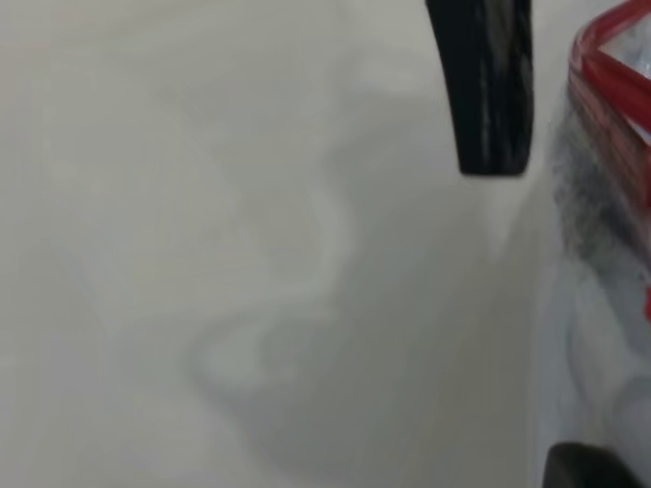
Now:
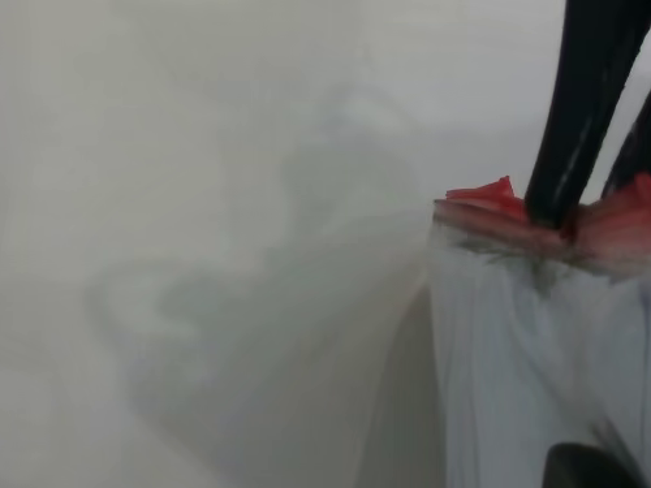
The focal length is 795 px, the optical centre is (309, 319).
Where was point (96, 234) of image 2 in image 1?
[175, 295]
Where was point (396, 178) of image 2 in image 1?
[433, 133]
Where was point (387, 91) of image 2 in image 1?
[397, 50]
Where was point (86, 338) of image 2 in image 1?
[198, 394]
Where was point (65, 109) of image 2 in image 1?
[111, 191]
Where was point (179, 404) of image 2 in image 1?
[299, 426]
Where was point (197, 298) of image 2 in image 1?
[283, 321]
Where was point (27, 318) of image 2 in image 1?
[142, 393]
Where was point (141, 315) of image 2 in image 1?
[238, 356]
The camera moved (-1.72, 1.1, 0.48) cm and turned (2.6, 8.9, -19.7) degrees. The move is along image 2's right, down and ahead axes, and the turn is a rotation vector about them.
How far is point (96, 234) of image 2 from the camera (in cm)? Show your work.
In image 1: (175, 295)
Lens distortion: small
With the camera's turn undone = (175, 295) rotated by (-2.6, -8.9, 19.7) degrees = (57, 263)
Parallax in x = 57 − 96 = -39 px
Pixels from centre = 57 − 309 = -252 px
Depth = (focal length × move right − pixels from centre × move ahead) / parallax = (795 × (-1.72) − (-252) × 0.48) / (-39) = (-1367.4 − (-120.96)) / (-39) = -1246.44 / (-39) = 32.0 cm
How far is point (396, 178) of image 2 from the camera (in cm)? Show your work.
In image 1: (433, 133)
Lens distortion: small
With the camera's turn undone = (433, 133) rotated by (-2.6, -8.9, 19.7) degrees = (358, 203)
Parallax in x = 358 − 396 = -38 px
Pixels from centre = 358 − 309 = 49 px
Depth = (focal length × move right − pixels from centre × move ahead) / parallax = (795 × (-1.72) − 49 × 0.48) / (-38) = (-1367.4 − 23.52) / (-38) = -1390.92 / (-38) = 36.6 cm
